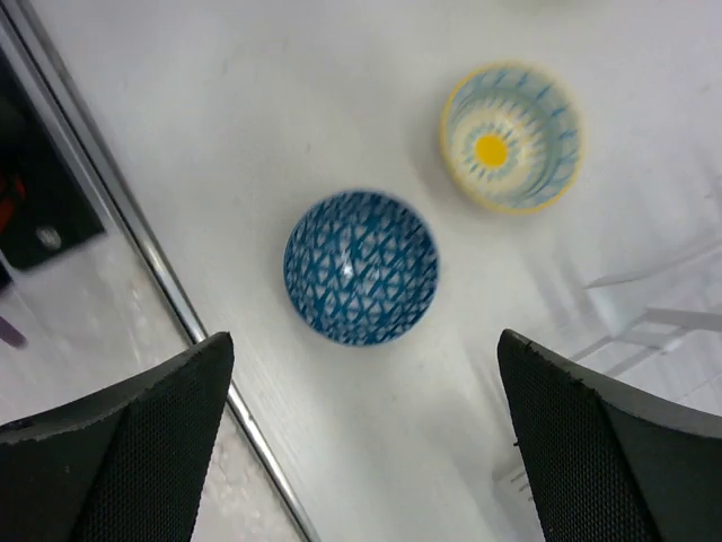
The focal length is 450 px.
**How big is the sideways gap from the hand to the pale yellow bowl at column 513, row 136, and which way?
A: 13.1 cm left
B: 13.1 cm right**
B

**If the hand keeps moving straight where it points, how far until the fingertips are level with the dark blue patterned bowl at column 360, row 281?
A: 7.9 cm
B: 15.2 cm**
B

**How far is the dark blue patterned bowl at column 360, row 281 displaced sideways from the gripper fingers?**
0.7 cm left

